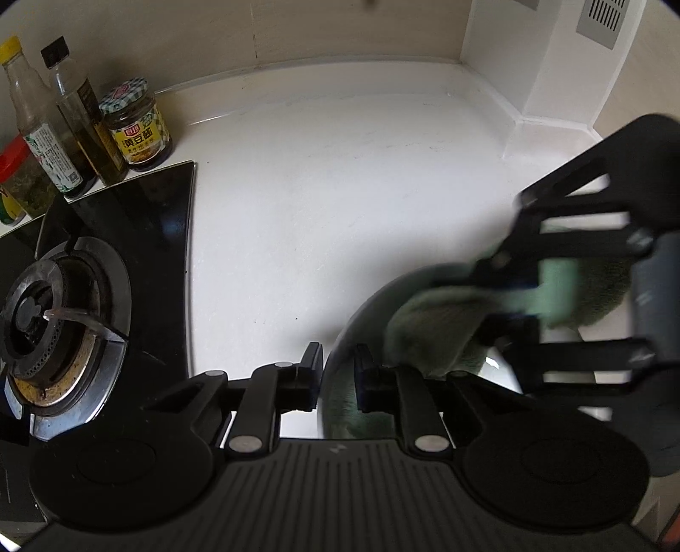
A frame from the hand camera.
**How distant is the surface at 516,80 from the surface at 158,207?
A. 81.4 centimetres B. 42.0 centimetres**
B.

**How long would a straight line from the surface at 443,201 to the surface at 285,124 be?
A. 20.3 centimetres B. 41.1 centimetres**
A.

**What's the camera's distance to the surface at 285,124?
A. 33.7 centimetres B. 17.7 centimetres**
A.

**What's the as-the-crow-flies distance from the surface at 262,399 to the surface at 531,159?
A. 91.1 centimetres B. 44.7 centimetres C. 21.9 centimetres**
B.

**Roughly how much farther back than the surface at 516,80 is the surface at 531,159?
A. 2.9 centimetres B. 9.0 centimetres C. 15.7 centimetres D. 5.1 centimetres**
B.

